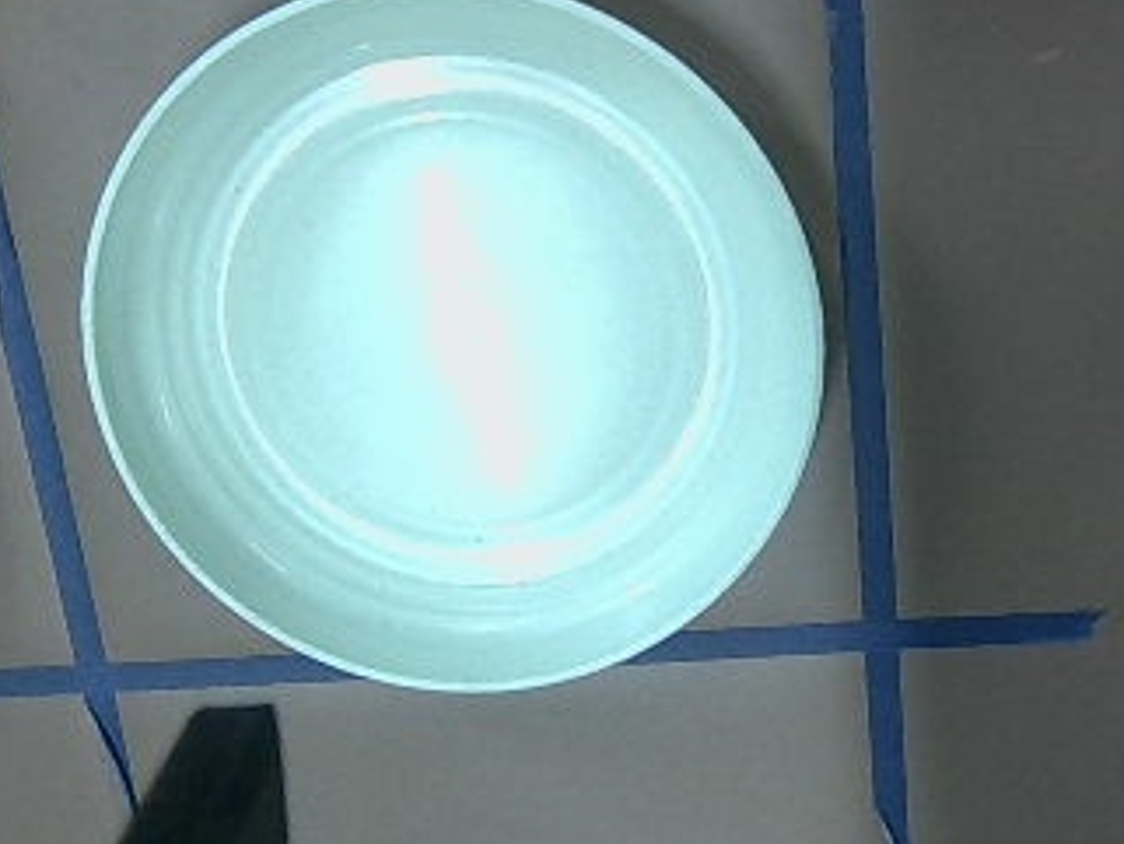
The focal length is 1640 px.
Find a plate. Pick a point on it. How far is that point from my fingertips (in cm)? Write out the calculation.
Where the fingertips would meet: pixel (772, 740), depth ≈ 15.9 cm
Plate: pixel (453, 302), depth ≈ 44.5 cm
Forward = object depth - fingertip depth = 44.5 - 15.9 = 28.6 cm
Right of the fingertips ≈ -6.6 cm
Down from the fingertips ≈ -4.9 cm
Distance = √(forward² + right² + down²) = √(28.6² + (-6.6)² + (-4.9)²) = 29.8 cm
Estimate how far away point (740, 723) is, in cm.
48.6
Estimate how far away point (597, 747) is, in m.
0.492
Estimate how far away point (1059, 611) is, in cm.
46.8
